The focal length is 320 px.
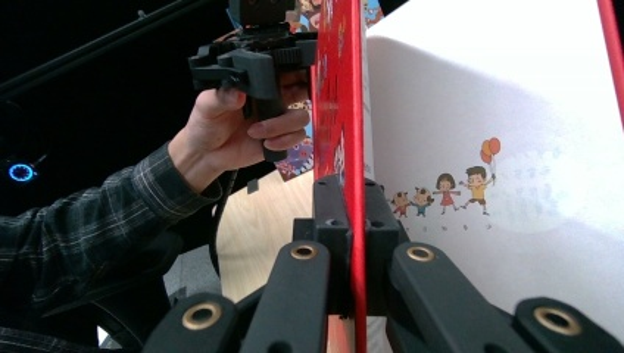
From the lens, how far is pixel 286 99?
0.28m

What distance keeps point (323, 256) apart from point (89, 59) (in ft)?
3.58

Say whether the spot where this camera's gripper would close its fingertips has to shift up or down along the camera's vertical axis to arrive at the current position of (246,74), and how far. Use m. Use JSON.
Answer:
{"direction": "up", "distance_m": 0.064}

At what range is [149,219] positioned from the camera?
35.7cm

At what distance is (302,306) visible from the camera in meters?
0.06

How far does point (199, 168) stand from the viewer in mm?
331

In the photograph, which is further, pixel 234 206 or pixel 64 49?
pixel 64 49

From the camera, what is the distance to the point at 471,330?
0.05 metres

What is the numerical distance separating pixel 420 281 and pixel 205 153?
0.959 feet

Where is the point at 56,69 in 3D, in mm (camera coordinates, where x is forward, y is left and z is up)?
(880, 707, 295)

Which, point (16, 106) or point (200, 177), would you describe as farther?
point (16, 106)

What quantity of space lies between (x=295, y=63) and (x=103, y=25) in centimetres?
91.3

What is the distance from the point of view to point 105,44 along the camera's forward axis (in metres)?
0.90

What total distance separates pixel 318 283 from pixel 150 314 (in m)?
0.55

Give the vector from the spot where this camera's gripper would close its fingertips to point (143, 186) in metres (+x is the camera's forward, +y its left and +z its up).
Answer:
(0.229, 0.189, -0.004)

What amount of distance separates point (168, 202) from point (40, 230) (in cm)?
16.5

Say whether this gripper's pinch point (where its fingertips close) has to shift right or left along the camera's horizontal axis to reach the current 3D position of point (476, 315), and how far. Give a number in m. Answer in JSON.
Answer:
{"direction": "right", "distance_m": 0.018}

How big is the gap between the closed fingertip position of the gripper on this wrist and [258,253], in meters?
0.33

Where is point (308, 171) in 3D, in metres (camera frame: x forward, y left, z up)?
(0.548, 0.006, 0.008)

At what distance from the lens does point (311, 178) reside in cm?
52.6

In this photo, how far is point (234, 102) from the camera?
237 mm

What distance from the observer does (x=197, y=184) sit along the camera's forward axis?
34.1 cm

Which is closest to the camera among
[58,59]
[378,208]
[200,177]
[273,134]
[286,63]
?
[378,208]

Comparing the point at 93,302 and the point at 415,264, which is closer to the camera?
the point at 415,264

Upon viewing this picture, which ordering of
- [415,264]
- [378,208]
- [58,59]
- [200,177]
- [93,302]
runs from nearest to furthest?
1. [415,264]
2. [378,208]
3. [200,177]
4. [93,302]
5. [58,59]

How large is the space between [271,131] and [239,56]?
0.338 ft

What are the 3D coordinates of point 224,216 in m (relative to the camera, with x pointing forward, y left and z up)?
(0.540, 0.147, -0.069)
